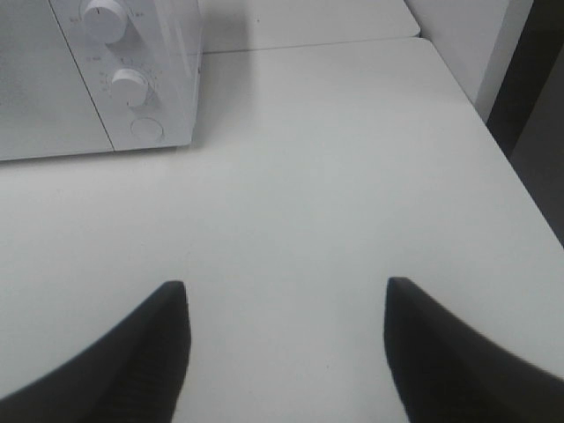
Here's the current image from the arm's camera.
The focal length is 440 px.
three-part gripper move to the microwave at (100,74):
Left: 178 millimeters, up: 26 millimeters, forward: 372 millimeters.
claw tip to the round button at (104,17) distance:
373 millimeters.
